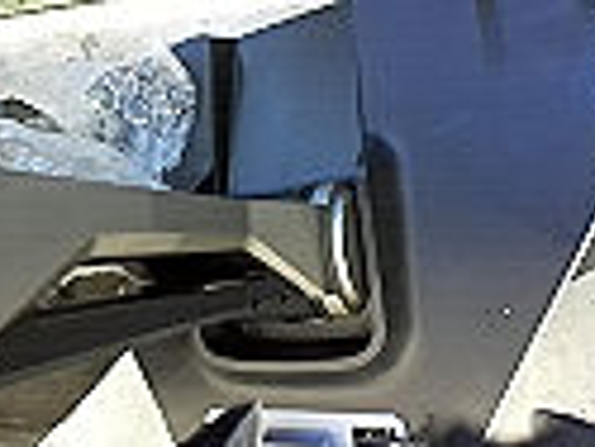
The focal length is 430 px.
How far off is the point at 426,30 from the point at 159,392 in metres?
0.481

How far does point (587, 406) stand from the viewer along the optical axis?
0.571m

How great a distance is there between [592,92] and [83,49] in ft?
3.243

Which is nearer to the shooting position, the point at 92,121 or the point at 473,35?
the point at 473,35

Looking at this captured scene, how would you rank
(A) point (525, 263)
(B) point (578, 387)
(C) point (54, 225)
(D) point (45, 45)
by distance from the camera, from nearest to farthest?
(C) point (54, 225), (A) point (525, 263), (B) point (578, 387), (D) point (45, 45)

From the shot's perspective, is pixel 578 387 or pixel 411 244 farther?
pixel 578 387

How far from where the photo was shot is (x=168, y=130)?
0.497m

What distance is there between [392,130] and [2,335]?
1.093ft

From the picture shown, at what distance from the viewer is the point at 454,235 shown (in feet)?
1.191

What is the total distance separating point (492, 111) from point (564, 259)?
14.0 cm

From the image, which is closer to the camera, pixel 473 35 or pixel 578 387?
pixel 473 35

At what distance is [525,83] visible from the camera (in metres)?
0.358

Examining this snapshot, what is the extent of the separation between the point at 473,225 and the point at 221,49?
14.26 inches

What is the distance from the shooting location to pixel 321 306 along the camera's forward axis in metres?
0.364

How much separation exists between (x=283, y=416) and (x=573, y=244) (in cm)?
30.6

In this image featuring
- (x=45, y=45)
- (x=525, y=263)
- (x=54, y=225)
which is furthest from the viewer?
(x=45, y=45)

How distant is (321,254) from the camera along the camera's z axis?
355mm

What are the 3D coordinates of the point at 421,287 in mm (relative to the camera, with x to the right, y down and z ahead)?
(109, 57, 369)

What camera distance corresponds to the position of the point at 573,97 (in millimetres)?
340

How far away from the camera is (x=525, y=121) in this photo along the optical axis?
35.4 centimetres

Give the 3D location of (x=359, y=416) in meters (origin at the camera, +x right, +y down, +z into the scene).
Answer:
(0.056, 0.174, 0.384)

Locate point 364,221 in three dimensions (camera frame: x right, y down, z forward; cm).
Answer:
(6.2, -0.2, 39.3)

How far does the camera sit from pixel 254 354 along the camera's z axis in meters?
0.445
